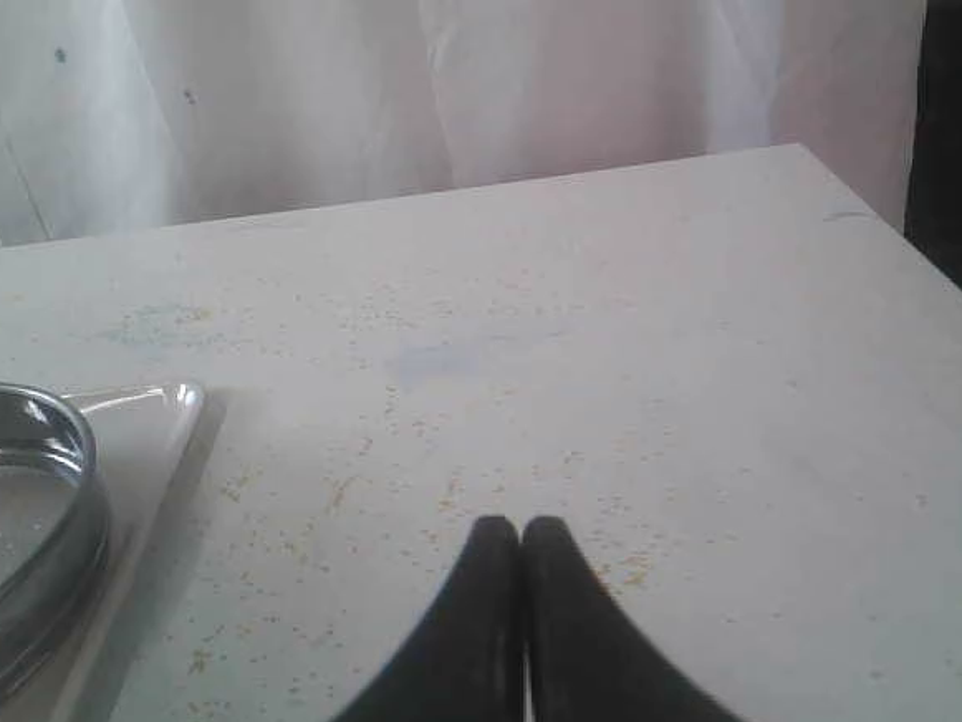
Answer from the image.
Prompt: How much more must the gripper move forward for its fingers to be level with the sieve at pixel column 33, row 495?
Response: 25.6 cm

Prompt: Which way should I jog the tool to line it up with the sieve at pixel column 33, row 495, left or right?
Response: left

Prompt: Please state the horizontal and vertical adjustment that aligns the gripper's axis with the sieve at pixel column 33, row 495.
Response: left: 22.7 cm, down: 12.7 cm

